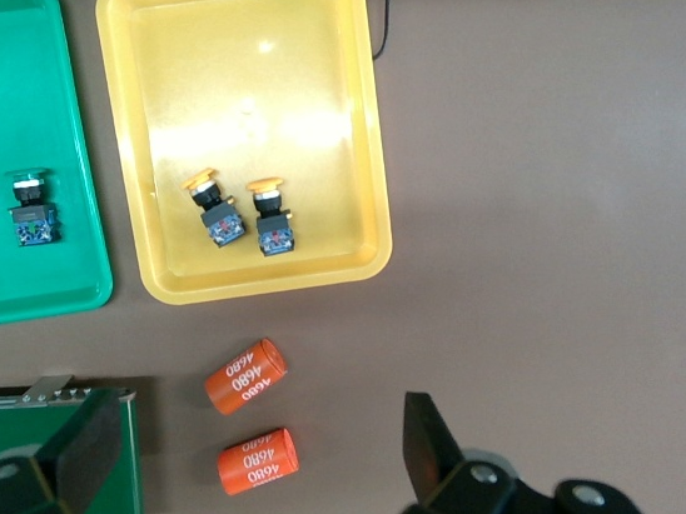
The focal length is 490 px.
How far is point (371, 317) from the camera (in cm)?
54.6
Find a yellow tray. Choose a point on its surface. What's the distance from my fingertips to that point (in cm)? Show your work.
Where the fingertips would meet: pixel (266, 404), depth ≈ 16.4 cm
Yellow tray: pixel (238, 60), depth ≈ 50.5 cm
Ahead = object depth − fingertip depth = 50.5 − 16.4 = 34.1 cm
Right of the fingertips ≈ -5.2 cm
Down from the fingertips ≈ -23.5 cm
Straight-line distance = √(ahead² + right² + down²) = √(34.1² + (-5.2)² + (-23.5)²) = 41.7 cm
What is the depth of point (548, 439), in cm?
57.3
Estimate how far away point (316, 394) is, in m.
0.554
